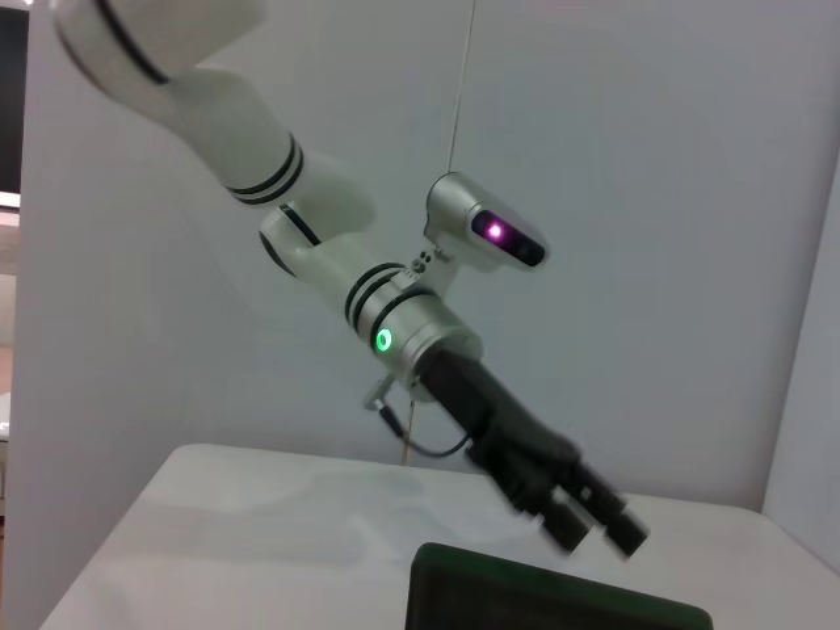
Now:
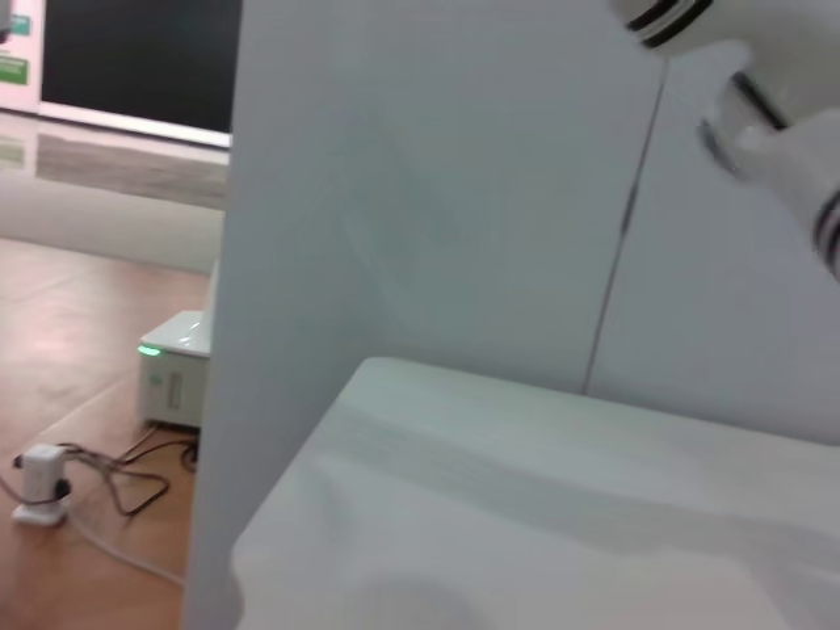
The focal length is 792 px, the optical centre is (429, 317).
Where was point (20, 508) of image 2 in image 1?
out of view
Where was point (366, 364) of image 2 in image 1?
[177, 451]
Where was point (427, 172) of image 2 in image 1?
[232, 255]
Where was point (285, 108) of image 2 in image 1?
[78, 195]
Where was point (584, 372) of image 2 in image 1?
[403, 442]
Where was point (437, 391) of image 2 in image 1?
[252, 477]
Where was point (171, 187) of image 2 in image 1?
out of view
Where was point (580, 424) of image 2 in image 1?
[397, 497]
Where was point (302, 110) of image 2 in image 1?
[96, 197]
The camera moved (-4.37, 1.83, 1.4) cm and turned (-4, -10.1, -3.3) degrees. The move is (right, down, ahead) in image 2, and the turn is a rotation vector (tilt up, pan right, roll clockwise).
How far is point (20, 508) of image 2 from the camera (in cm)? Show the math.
Same point in image 1: out of view, so can't triangulate
Estimated depth ~ 166.3 cm
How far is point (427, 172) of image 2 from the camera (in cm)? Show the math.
Same point in image 1: (232, 255)
Lens distortion: small
Without the rotation = (232, 255) rotated by (4, 10.1, 3.3) degrees = (380, 194)
Disparity in x = 380 - 427 = -47 px
Pixels from centre = 380 - 429 = -49 px
Depth = (focal length * move right - pixels from centre * move ahead) / disparity = (792 * (-4.37) - (-49) * 1.4) / (-47) = (-3461.04 - (-68.6)) / (-47) = -3392.44 / (-47) = 72.2 cm
